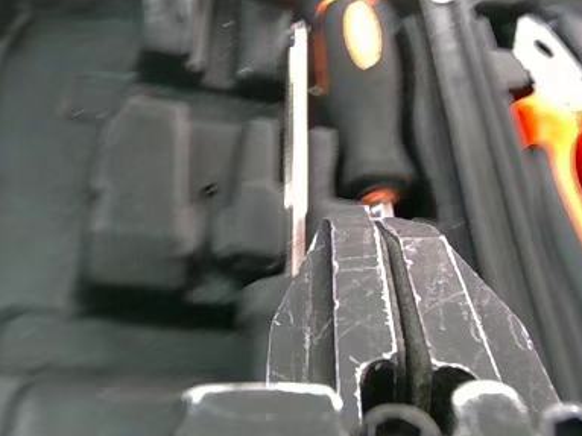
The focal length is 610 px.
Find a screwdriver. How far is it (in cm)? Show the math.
Position in the image: (354, 23)
Endpoints: (325, 104), (399, 95)
Apparent span = sqrt((399 - 325)^2 + (104 - 95)^2) = 75 px
Actual span ≈ 2.1 cm
Distance from the camera = focal length * actual span / apparent span = 610 * 2.1 / 75 = 17.1 cm
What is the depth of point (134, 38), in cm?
18.5
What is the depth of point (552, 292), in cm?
13.8
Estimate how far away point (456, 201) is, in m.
0.152
